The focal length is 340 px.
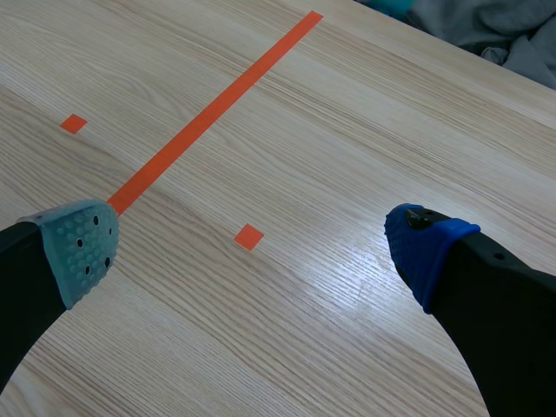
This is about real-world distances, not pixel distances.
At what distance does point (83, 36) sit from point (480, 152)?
48.8 centimetres

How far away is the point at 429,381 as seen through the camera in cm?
26.7

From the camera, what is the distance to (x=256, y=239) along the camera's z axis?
308 millimetres

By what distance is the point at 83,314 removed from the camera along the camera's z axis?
0.261 meters

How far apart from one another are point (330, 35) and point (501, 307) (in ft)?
1.513

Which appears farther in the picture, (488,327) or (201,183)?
(201,183)

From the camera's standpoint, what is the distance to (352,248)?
1.031ft

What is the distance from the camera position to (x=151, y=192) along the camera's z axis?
0.317 meters

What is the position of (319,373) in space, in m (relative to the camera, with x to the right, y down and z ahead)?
(0.028, 0.129, 0.262)

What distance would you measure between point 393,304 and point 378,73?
290mm

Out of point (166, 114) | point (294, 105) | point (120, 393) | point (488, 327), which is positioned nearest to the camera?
point (488, 327)

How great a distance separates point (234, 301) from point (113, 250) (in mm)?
184

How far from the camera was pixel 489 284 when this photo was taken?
7.3 cm

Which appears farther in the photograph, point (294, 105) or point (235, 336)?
point (294, 105)

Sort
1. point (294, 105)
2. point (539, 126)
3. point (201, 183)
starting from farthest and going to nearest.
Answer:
point (539, 126) → point (294, 105) → point (201, 183)

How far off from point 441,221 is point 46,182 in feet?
1.120

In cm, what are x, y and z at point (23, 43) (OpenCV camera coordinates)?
(-29.9, -19.0, 38.7)

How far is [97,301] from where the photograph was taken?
0.267 metres

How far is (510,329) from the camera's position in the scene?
68 mm

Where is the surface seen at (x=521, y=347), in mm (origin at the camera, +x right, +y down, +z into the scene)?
(47, 28, 66)

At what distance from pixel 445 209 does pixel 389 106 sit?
0.467 ft

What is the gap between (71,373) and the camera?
0.795 feet
